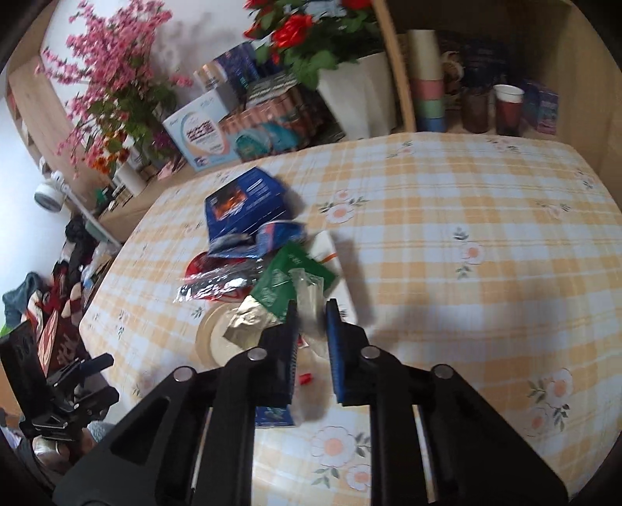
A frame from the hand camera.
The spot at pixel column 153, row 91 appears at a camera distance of 67.0 cm.
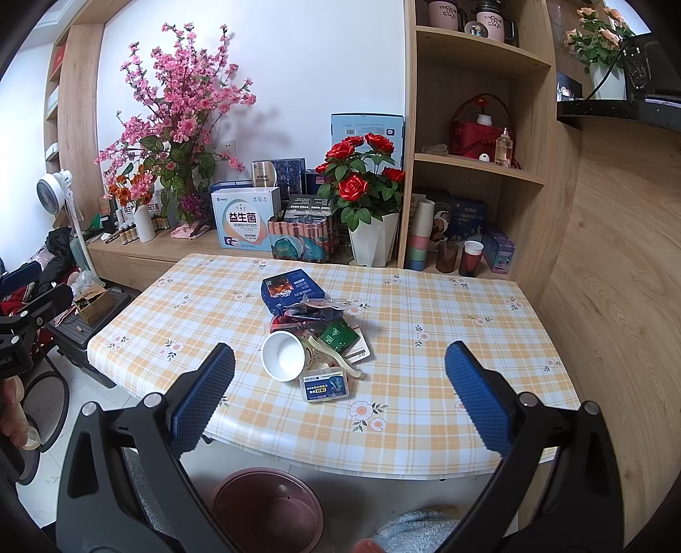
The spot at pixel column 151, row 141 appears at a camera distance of 82.1 cm.
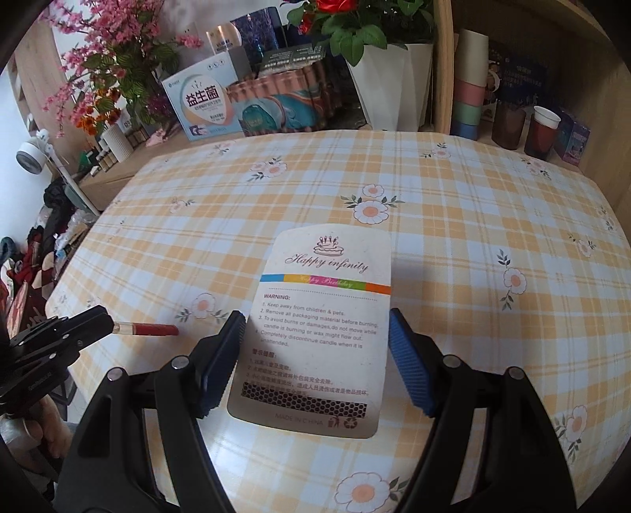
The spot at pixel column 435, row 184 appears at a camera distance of 28.0 cm.
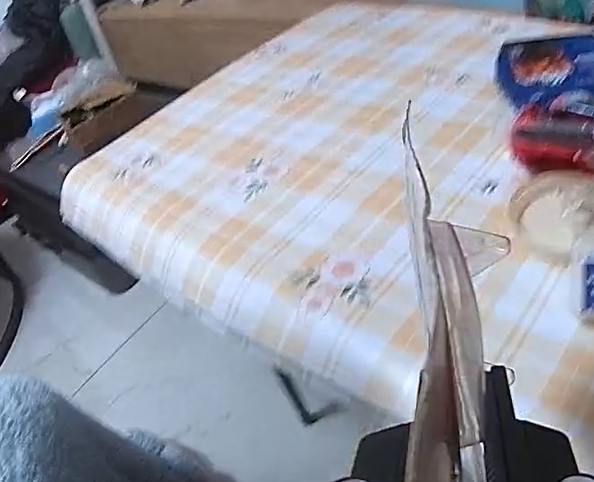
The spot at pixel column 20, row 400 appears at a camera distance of 41.8 cm.
